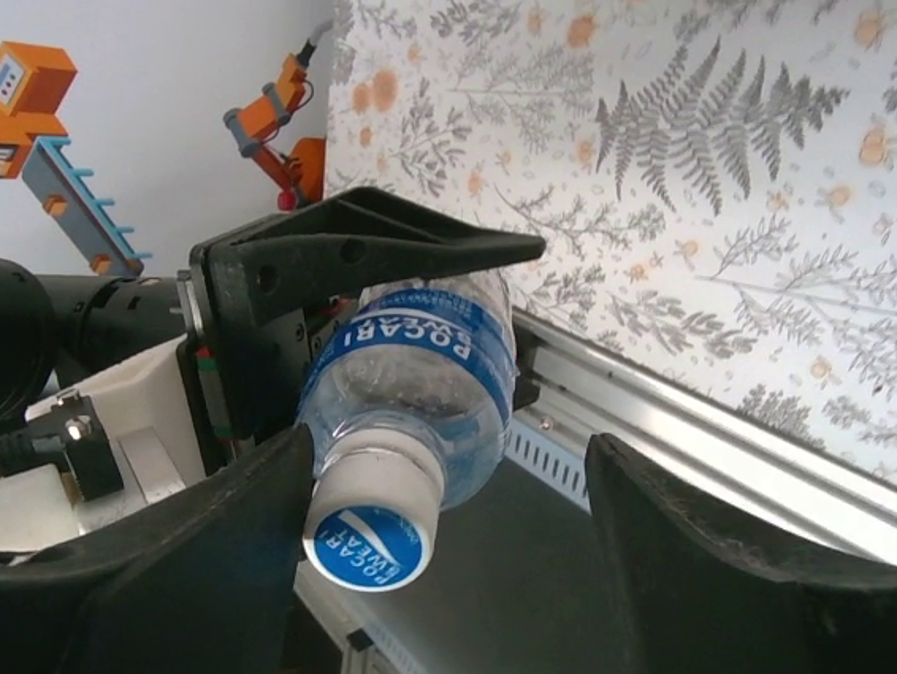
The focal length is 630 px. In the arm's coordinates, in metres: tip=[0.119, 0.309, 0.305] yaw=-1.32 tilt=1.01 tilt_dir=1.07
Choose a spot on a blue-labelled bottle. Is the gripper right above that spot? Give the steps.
Blue-labelled bottle: pixel (414, 381)
Where the gripper would land: (449, 442)
Gap right in the picture ≈ -0.020 m
Gap up in the picture ≈ 0.009 m
Picture right, in the arm's axes = (cos(yaw), sin(yaw)) = (cos(-1.32), sin(-1.32)) = (0.248, -0.969)
Picture up, in the arm's axes = (-sin(yaw), cos(yaw)) = (0.969, 0.248)
Move = gap right × picture right + gap up × picture up = -0.020 × (0.248, -0.969) + 0.009 × (0.969, 0.248) = (0.004, 0.022) m
Target = tip + move = (0.119, 0.309) + (0.004, 0.022) = (0.123, 0.331) m
Length of the move = √(0.004² + 0.022²) = 0.022 m
Lined up (within 0.02 m)? 0.022 ≥ 0.02, so no
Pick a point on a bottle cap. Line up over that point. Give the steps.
Bottle cap: pixel (366, 543)
Where the gripper would land: (449, 442)
Gap right in the picture ≈ 0.002 m
Gap up in the picture ≈ -0.017 m
Picture right, in the arm's axes = (cos(yaw), sin(yaw)) = (cos(-1.32), sin(-1.32)) = (0.248, -0.969)
Picture up, in the arm's axes = (-sin(yaw), cos(yaw)) = (0.969, 0.248)
Move = gap right × picture right + gap up × picture up = 0.002 × (0.248, -0.969) + (-0.017) × (0.969, 0.248) = (-0.016, -0.006) m
Target = tip + move = (0.119, 0.309) + (-0.016, -0.006) = (0.103, 0.303) m
Length of the move = √((-0.016)² + (-0.006)²) = 0.017 m
Already lined up (within 0.02 m)? 0.017 < 0.02, so yes
